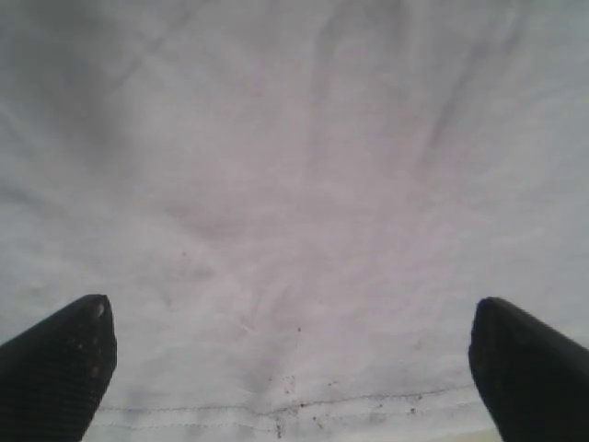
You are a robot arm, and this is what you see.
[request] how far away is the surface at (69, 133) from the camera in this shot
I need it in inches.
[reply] Approximately 5.6 in
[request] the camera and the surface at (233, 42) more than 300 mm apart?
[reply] No
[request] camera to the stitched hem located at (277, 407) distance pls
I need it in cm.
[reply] Approximately 17.2 cm
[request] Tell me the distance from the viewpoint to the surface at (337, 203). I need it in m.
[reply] Approximately 0.149 m
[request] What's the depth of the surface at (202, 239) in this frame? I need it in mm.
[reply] Approximately 153 mm
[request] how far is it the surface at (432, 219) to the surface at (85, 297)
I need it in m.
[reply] Approximately 0.106 m
